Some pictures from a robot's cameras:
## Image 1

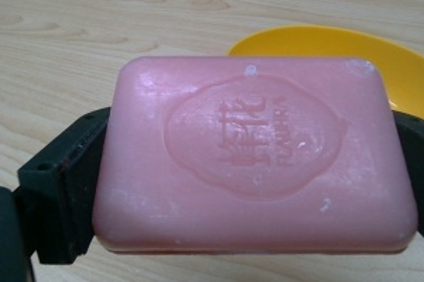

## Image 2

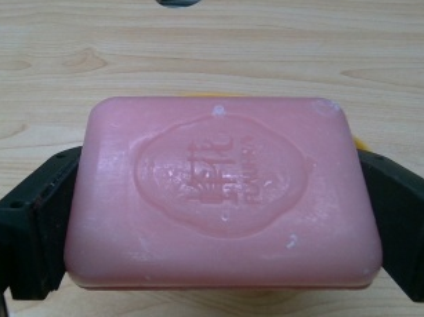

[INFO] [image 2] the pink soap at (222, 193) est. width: 0.05 meters.
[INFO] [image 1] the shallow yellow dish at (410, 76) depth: 0.17 meters.
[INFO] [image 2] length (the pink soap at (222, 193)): 0.07 meters.
